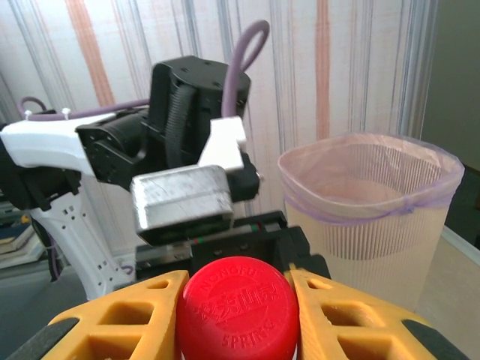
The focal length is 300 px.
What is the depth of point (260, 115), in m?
0.75
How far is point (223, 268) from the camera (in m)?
0.08
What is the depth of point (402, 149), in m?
0.57
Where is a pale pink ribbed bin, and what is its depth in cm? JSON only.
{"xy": [375, 240], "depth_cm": 43.3}
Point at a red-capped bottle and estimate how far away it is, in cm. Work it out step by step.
Pixel: (238, 296)
Endpoints: (177, 308), (298, 308)
Size in pixels = 298 − 177 = 121 px
Actual size ≈ 2.9 cm
Distance from the camera = focal length × actual size ÷ size in pixels = 300 × 2.9 ÷ 121 = 7.2 cm
